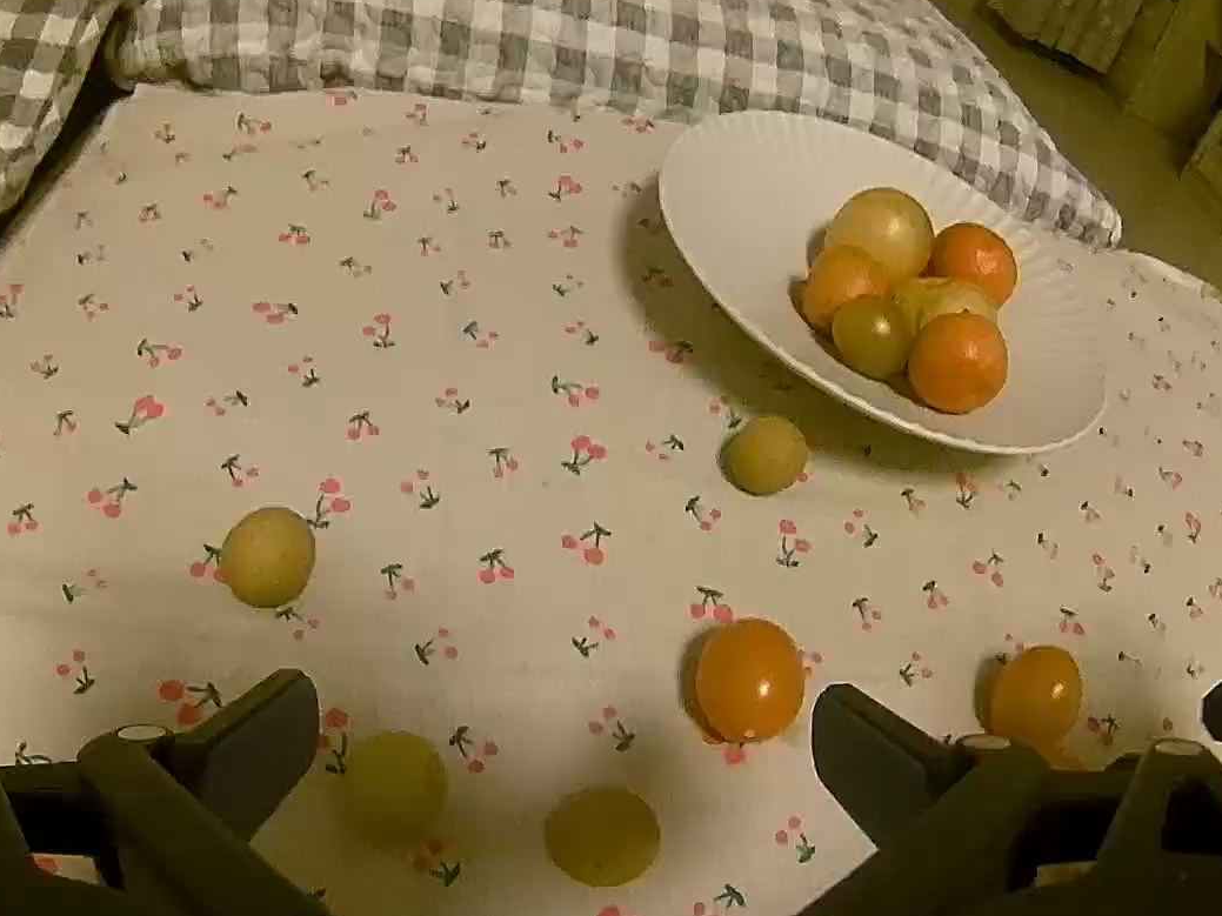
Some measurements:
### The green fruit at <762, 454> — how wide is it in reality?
2.9 centimetres

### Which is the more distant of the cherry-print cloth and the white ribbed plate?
The white ribbed plate

